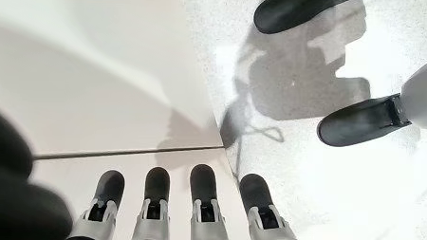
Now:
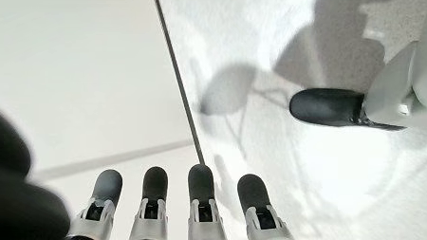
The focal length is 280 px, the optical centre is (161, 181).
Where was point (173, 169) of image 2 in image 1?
hidden
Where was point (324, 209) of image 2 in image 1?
[360, 218]
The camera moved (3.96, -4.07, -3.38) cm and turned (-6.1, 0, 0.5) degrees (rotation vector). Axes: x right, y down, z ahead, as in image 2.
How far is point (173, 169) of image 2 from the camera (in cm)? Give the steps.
Match in image 1: hidden, so can't triangulate
Estimated depth ~ 40.7 cm
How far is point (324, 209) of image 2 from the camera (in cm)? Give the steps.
Match in image 1: (360, 218)
Lens distortion: small
Corrected for the turn = (360, 218) rotated by (6.1, 0, -0.5) degrees = (359, 186)
Disparity in x = 359 - 324 = 35 px
Pixels from centre = 359 - 161 = 198 px
Depth = (focal length * move right - pixels from centre * move ahead) / disparity = (280 * 3.96 - 198 * (-3.38)) / 35 = (1108.8 - (-669.24)) / 35 = 1778.04 / 35 = 50.8 cm
